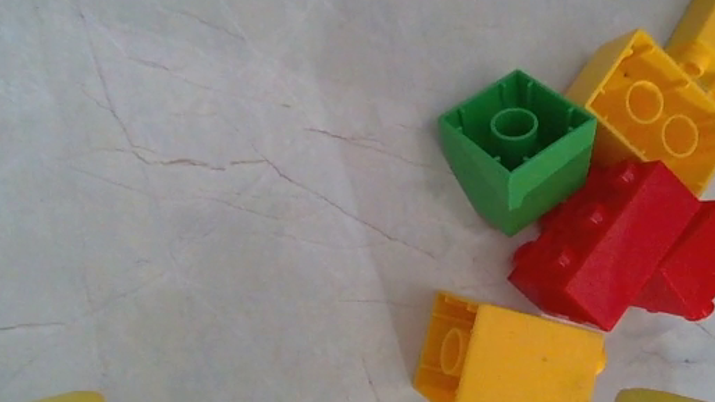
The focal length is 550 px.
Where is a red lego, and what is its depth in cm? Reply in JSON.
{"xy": [603, 244], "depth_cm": 14.8}
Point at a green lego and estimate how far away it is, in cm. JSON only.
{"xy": [516, 142], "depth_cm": 15.2}
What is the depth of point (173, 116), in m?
0.15
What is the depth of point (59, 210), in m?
0.15
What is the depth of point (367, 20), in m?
0.17
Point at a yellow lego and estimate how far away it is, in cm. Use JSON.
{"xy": [507, 372], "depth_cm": 14.1}
